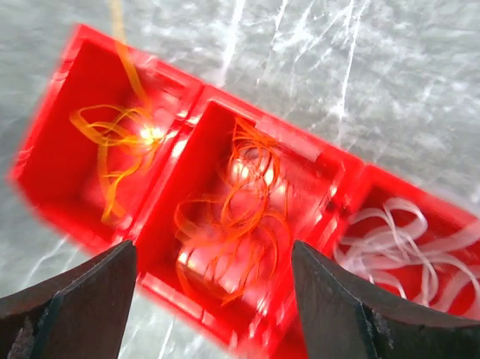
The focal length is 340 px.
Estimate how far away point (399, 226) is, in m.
0.25
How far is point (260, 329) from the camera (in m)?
0.23
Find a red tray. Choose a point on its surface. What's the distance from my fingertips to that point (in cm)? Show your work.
Where the fingertips would meet: at (213, 248), depth ~ 14.9 cm
Red tray: at (258, 326), depth ~ 22.9 cm
Ahead = object depth - fingertip depth = 22.9 - 14.9 = 8.0 cm
Right of the fingertips ~ 2.7 cm
Down from the fingertips ~ 6.3 cm
Straight-line distance = sqrt(ahead**2 + right**2 + down**2) = sqrt(8.0**2 + 2.7**2 + 6.3**2) = 10.5 cm
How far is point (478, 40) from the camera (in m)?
0.27
